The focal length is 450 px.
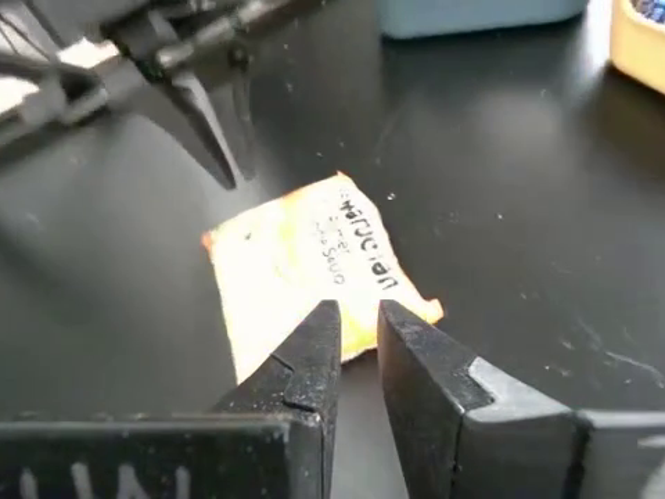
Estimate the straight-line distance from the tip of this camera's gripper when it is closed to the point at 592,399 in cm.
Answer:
16.5

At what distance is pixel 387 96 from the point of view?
14.89 inches

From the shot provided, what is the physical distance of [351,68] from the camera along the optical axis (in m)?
0.414

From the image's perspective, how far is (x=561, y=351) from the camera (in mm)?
231

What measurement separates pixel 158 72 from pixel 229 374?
0.176 m

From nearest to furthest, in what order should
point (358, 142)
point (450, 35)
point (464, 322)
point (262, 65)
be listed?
1. point (464, 322)
2. point (358, 142)
3. point (450, 35)
4. point (262, 65)

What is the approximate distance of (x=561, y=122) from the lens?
315 millimetres

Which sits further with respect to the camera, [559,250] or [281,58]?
[281,58]

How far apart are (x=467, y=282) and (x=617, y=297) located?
0.250 feet

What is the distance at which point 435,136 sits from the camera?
338mm

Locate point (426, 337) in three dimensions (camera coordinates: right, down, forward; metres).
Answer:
(0.017, 0.016, 0.084)

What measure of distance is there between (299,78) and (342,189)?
7.38 inches

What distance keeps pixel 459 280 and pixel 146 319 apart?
21.0 cm

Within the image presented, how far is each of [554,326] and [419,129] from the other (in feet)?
0.584

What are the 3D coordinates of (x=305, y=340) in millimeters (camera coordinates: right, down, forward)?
(-5, 16, 82)

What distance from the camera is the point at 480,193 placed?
0.299m

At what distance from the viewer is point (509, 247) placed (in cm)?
27.2

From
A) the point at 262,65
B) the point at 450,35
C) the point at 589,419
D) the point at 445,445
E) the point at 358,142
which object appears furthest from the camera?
the point at 262,65

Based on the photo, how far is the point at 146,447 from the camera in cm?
3.4

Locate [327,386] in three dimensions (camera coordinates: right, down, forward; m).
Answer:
(-0.001, 0.020, 0.067)

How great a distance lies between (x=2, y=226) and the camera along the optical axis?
420 millimetres

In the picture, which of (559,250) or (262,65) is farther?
(262,65)

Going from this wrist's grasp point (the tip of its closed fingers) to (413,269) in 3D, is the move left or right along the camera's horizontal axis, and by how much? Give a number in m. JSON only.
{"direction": "right", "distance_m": 0.041}

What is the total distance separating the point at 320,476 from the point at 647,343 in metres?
0.224

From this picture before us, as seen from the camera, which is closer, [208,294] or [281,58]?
[208,294]

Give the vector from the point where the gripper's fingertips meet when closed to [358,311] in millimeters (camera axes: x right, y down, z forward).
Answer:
(4, 14, 123)

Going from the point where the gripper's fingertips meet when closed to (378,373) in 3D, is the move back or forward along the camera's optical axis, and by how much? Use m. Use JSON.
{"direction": "forward", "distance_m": 0.140}
